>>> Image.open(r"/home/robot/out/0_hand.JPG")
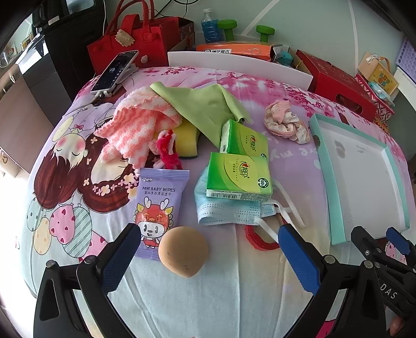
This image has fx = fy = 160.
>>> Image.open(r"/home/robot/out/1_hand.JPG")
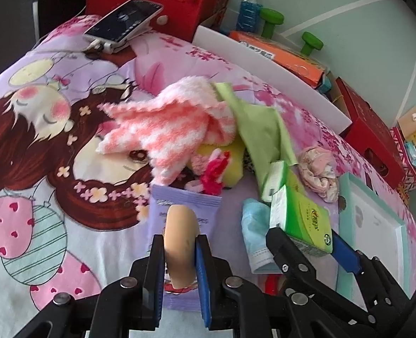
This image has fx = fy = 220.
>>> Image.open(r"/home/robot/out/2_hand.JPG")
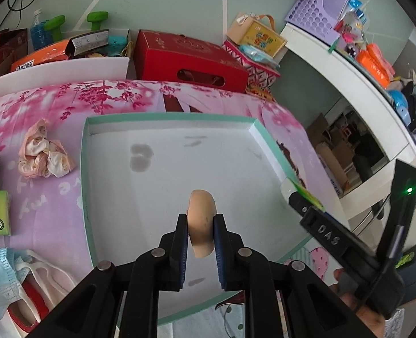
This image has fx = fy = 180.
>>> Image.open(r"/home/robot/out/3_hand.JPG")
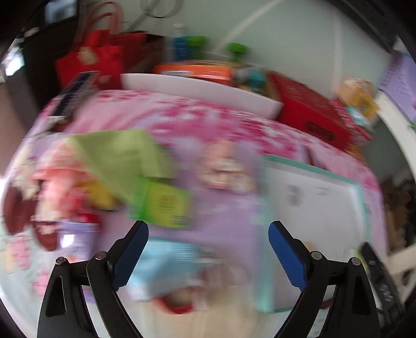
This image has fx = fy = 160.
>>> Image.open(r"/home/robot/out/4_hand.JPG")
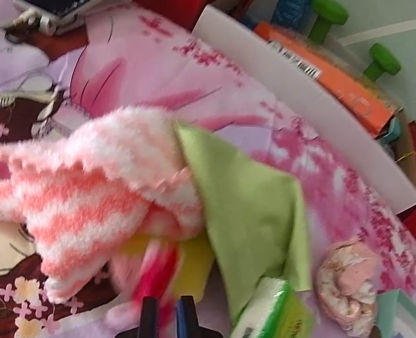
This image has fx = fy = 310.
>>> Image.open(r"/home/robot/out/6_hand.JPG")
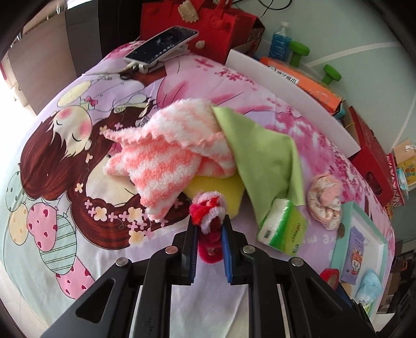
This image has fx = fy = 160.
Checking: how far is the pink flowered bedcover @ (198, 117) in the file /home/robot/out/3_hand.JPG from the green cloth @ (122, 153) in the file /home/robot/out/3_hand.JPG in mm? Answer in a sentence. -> Measured point to point, the pink flowered bedcover @ (198, 117) in the file /home/robot/out/3_hand.JPG and the green cloth @ (122, 153) in the file /home/robot/out/3_hand.JPG are 179 mm apart.
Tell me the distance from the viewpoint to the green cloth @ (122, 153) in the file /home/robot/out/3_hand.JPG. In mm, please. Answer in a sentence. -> The green cloth @ (122, 153) in the file /home/robot/out/3_hand.JPG sits 170 mm from the camera.
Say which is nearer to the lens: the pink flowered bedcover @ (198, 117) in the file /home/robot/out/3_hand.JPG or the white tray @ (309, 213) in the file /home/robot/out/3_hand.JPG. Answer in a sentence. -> From the camera's viewpoint, the closer of the pink flowered bedcover @ (198, 117) in the file /home/robot/out/3_hand.JPG and the white tray @ (309, 213) in the file /home/robot/out/3_hand.JPG is the white tray.
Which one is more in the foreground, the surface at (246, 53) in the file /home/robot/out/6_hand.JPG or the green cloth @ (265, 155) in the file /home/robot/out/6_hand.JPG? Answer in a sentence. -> Of the surface at (246, 53) in the file /home/robot/out/6_hand.JPG and the green cloth @ (265, 155) in the file /home/robot/out/6_hand.JPG, the one in front from the camera's view is the green cloth @ (265, 155) in the file /home/robot/out/6_hand.JPG.
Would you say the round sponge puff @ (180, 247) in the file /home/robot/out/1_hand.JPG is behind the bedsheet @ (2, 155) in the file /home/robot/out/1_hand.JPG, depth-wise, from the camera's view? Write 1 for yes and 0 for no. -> 0
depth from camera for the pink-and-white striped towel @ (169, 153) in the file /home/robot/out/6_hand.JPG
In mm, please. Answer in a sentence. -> Seen from the camera, the pink-and-white striped towel @ (169, 153) in the file /home/robot/out/6_hand.JPG lies at a depth of 124 mm.
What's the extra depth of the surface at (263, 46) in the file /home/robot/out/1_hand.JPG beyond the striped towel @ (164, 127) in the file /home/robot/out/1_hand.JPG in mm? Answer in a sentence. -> Depth-wise, the surface at (263, 46) in the file /home/robot/out/1_hand.JPG exceeds the striped towel @ (164, 127) in the file /home/robot/out/1_hand.JPG by 248 mm.
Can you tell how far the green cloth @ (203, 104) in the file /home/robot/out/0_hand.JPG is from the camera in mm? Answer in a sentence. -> The green cloth @ (203, 104) in the file /home/robot/out/0_hand.JPG sits 204 mm from the camera.
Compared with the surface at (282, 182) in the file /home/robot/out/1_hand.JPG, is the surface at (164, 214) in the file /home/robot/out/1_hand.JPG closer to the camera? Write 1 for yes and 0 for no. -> 1
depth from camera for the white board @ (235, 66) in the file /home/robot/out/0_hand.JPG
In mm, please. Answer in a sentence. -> Along the camera's viewing axis, the white board @ (235, 66) in the file /home/robot/out/0_hand.JPG is 369 mm out.
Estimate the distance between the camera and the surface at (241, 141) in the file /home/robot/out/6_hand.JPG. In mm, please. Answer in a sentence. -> The camera sees the surface at (241, 141) in the file /home/robot/out/6_hand.JPG at a depth of 115 mm.
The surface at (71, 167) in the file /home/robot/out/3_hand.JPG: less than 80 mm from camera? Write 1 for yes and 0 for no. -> 0
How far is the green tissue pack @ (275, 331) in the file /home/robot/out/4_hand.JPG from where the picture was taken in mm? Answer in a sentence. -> The green tissue pack @ (275, 331) in the file /home/robot/out/4_hand.JPG appears at a camera distance of 157 mm.
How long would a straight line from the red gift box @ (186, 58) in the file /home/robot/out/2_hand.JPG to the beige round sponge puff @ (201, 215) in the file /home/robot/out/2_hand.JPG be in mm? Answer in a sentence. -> Taking depth into account, the red gift box @ (186, 58) in the file /home/robot/out/2_hand.JPG and the beige round sponge puff @ (201, 215) in the file /home/robot/out/2_hand.JPG are 424 mm apart.
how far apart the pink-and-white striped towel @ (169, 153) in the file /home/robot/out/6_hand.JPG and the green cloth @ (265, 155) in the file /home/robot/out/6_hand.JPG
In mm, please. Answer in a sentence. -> The direct distance between the pink-and-white striped towel @ (169, 153) in the file /home/robot/out/6_hand.JPG and the green cloth @ (265, 155) in the file /home/robot/out/6_hand.JPG works out to 89 mm.
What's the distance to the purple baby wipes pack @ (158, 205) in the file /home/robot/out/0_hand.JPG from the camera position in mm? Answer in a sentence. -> The photo places the purple baby wipes pack @ (158, 205) in the file /home/robot/out/0_hand.JPG at a depth of 165 mm.
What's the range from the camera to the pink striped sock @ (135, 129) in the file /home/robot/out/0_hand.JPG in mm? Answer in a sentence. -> From where the picture was taken, the pink striped sock @ (135, 129) in the file /home/robot/out/0_hand.JPG is about 182 mm away.
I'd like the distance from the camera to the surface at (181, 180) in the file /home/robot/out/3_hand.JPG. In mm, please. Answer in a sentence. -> Judging by eye, the surface at (181, 180) in the file /home/robot/out/3_hand.JPG is 224 mm from the camera.
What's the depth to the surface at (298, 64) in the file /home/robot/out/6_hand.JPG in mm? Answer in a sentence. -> The z-distance from the camera to the surface at (298, 64) in the file /home/robot/out/6_hand.JPG is 386 mm.
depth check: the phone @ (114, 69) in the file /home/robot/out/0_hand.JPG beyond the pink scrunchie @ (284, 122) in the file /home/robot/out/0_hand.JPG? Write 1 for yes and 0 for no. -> 1
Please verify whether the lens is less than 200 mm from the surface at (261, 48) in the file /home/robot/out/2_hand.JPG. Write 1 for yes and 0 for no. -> 0
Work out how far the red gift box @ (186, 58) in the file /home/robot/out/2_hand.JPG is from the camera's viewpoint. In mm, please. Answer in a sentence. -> Relative to the camera, the red gift box @ (186, 58) in the file /home/robot/out/2_hand.JPG sits at a depth of 387 mm.
